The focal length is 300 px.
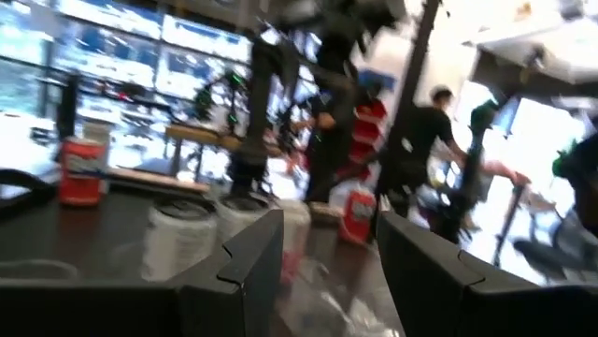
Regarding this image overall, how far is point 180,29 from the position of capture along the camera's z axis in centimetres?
386.8

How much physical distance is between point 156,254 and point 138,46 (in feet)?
14.327

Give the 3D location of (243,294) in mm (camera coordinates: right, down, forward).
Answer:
(-11, 23, 58)

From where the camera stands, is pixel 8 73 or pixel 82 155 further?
pixel 8 73

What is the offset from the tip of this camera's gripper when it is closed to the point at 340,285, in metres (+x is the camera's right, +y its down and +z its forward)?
(0.058, 0.181, 0.422)

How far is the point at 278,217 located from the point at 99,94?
4.452 metres

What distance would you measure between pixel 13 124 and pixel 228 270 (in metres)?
4.587

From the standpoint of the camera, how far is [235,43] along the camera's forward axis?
4041mm

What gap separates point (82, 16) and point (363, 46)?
4.533m

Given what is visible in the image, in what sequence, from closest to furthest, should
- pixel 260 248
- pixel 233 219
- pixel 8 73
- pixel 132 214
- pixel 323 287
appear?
pixel 260 248 < pixel 233 219 < pixel 323 287 < pixel 132 214 < pixel 8 73

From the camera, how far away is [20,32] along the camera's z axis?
11.267ft

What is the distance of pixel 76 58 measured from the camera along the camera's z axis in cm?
369.3

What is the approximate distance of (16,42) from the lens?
342.4 centimetres

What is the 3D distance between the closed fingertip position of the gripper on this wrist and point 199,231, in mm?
240

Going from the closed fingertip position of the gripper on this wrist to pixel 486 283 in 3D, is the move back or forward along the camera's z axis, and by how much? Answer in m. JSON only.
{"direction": "back", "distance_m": 0.051}

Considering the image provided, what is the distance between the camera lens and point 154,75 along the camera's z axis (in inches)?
154.06

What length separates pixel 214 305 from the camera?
43 millimetres

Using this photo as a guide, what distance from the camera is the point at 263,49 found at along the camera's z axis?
0.655 meters

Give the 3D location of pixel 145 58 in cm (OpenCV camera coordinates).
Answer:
(-202.4, -146.7, 387.5)

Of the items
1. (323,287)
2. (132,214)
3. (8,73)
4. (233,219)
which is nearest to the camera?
(233,219)

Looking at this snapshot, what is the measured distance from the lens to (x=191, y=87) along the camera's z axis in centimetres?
399.6

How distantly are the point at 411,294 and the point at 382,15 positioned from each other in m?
0.474

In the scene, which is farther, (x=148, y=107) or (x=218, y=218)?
(x=148, y=107)

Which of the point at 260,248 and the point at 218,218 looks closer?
the point at 260,248

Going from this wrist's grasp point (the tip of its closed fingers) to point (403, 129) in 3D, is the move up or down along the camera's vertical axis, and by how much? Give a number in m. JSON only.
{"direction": "up", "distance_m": 0.137}

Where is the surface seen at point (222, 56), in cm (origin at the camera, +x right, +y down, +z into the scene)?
(-105.8, -154.4, 403.0)

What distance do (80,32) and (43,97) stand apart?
0.914 metres
